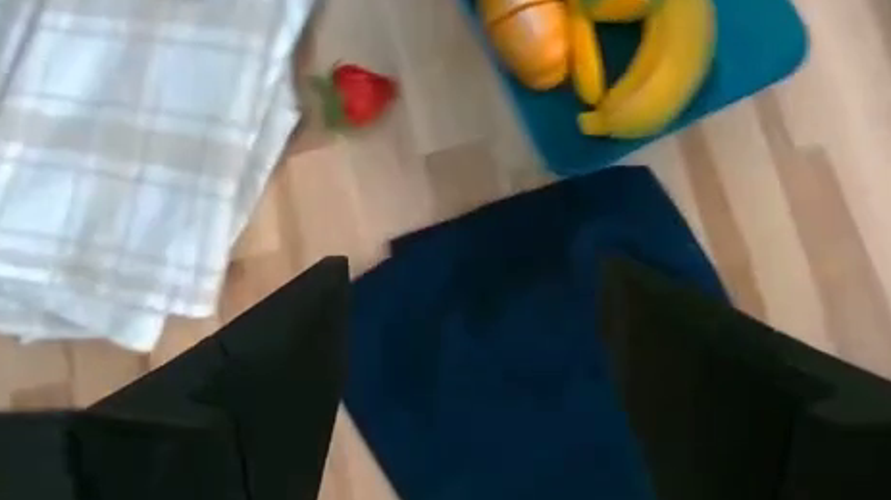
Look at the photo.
In this shot, the vertical image direction of the navy cloth @ (x=480, y=387) with respect to the banana @ (x=661, y=83) is down.
Going from the banana @ (x=661, y=83) to the red strawberry @ (x=356, y=89) in camera left/right, up/down and forward/back terms: 5.9 inches left, 0.0 inches down and 0.8 inches forward.
Carrying the banana @ (x=661, y=83) to the navy cloth @ (x=480, y=387) means a horizontal move to the left in the frame.
